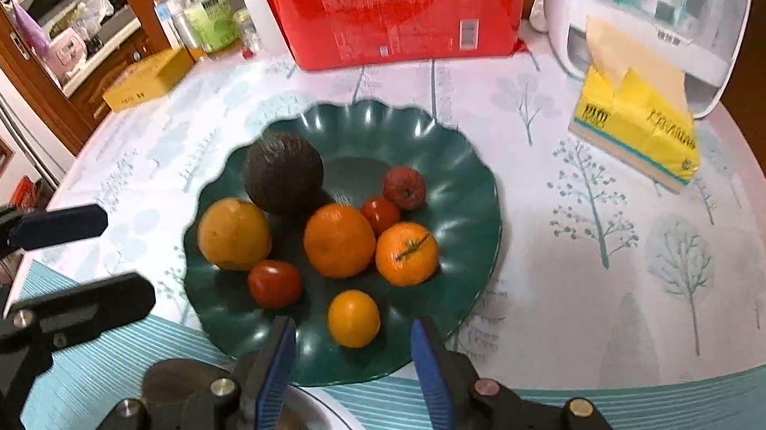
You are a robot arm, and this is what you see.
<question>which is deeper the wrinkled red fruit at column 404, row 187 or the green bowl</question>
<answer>the green bowl</answer>
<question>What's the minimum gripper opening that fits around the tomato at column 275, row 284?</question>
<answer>3.7 centimetres</answer>
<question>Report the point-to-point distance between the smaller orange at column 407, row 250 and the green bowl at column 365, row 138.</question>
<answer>13.3 centimetres</answer>
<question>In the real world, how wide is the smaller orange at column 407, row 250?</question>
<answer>3.8 centimetres</answer>
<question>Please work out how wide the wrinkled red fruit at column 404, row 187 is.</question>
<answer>3.3 centimetres</answer>
